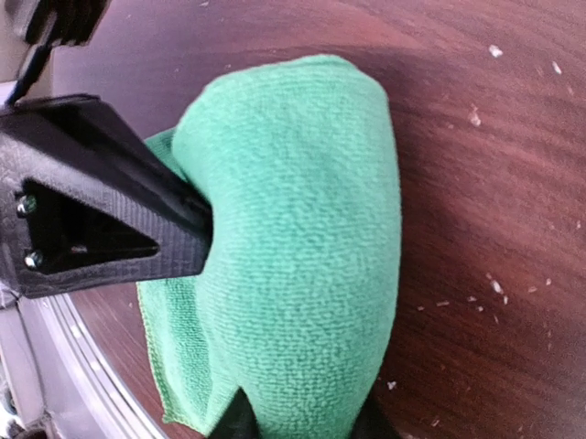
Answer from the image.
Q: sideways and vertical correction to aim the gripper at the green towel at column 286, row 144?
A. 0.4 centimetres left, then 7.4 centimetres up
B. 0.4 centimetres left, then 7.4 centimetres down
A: A
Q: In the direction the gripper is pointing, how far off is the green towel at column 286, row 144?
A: 0.8 centimetres
